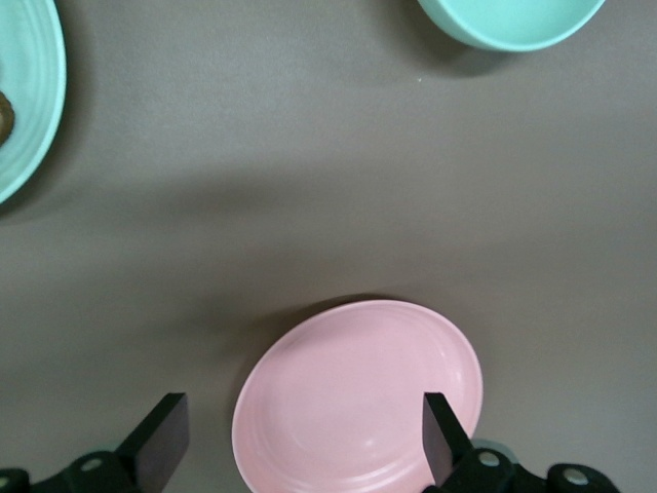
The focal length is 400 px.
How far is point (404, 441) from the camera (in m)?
0.341
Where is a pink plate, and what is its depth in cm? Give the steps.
Position in the image: (326, 420)
Opposite edges: (240, 396), (481, 396)
Span in the image = 481 - 240 = 241 px
Real span ≈ 19.1 cm
Depth = focal length × real span / span in the image = 400 × 19.1 / 241 = 31.7 cm
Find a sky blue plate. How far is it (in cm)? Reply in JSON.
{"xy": [33, 57], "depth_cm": 20.3}
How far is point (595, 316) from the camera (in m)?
0.360
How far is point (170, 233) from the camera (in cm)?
25.4
